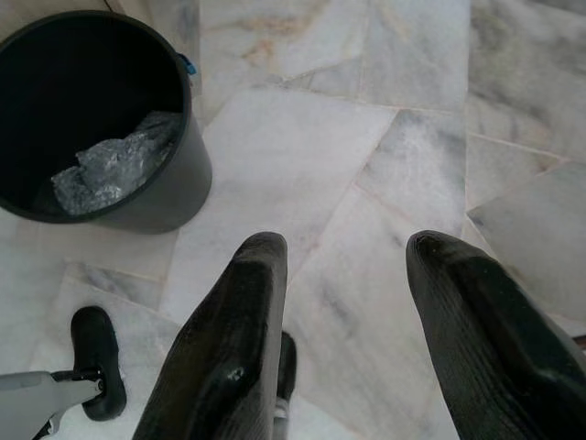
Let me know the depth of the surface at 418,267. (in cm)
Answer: 9.1 centimetres
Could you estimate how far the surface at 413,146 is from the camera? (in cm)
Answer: 74.6 centimetres
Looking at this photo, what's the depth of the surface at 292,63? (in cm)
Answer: 76.8 centimetres
